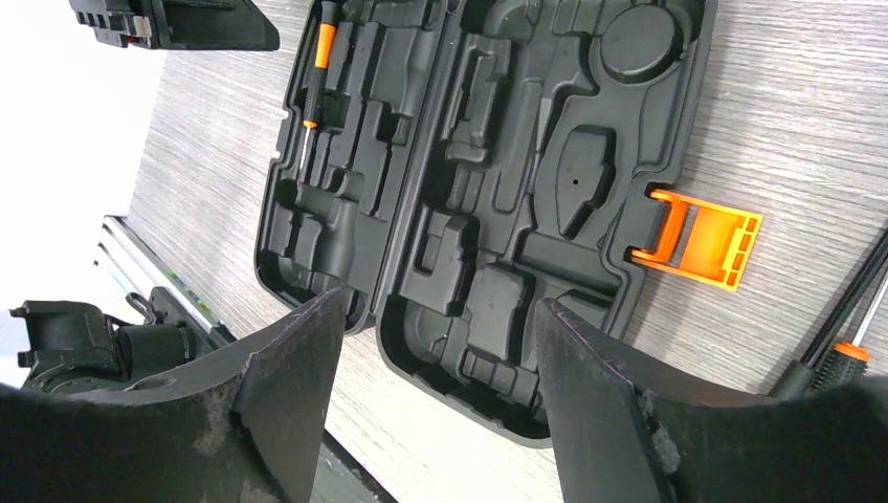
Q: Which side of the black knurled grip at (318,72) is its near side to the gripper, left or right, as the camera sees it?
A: right
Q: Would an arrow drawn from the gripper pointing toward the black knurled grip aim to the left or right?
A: left
